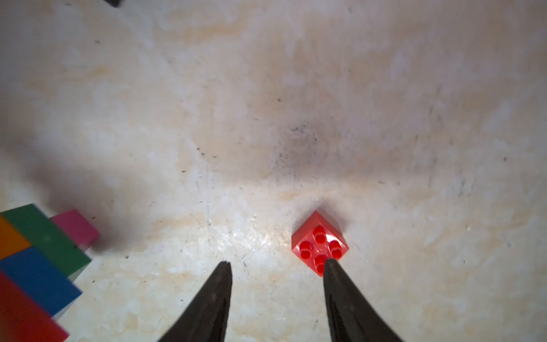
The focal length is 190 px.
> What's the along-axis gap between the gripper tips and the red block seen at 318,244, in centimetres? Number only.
4.5
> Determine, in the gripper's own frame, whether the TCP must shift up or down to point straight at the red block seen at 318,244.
down
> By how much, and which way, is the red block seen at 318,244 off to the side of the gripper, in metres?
0.032 to the right
